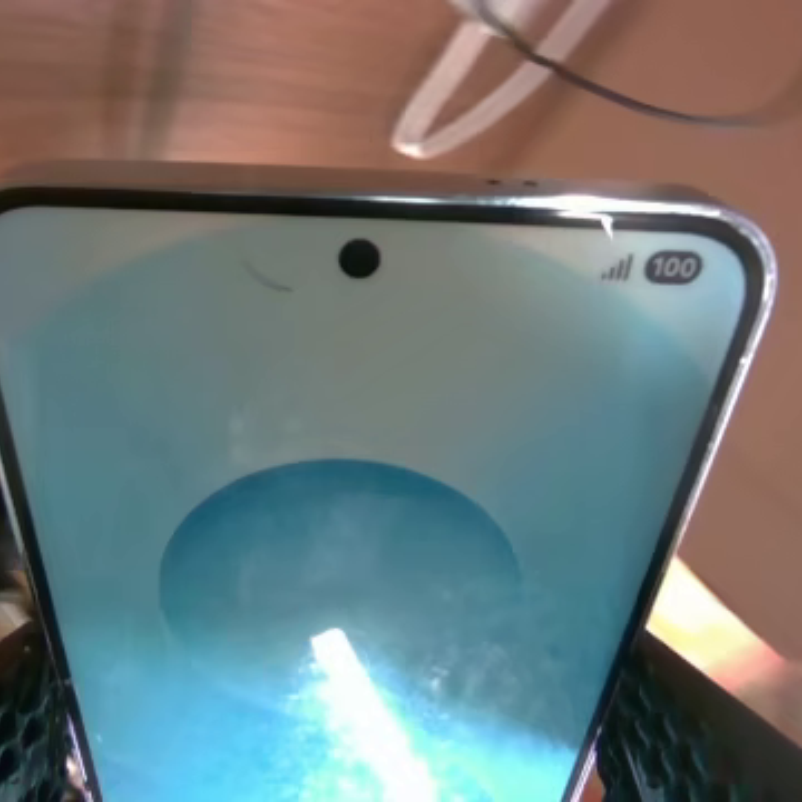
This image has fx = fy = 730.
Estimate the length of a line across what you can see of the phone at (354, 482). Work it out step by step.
Real span ≈ 7.2 cm
Opposite edges: (3, 482), (700, 482)
Span in pixels = 700 − 3 = 697 px
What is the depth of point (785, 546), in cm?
80.1
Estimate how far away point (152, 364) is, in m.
0.07
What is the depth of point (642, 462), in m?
0.07
